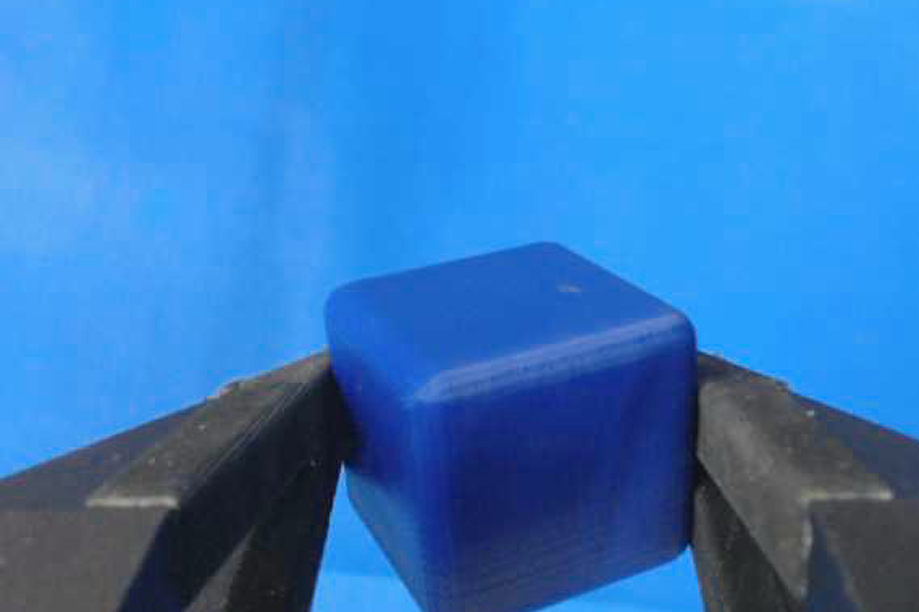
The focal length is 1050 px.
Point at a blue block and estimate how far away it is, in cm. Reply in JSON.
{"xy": [517, 430], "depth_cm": 12.3}
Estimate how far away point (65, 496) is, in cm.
9.2
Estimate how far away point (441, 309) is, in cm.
13.7
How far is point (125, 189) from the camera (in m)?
0.344
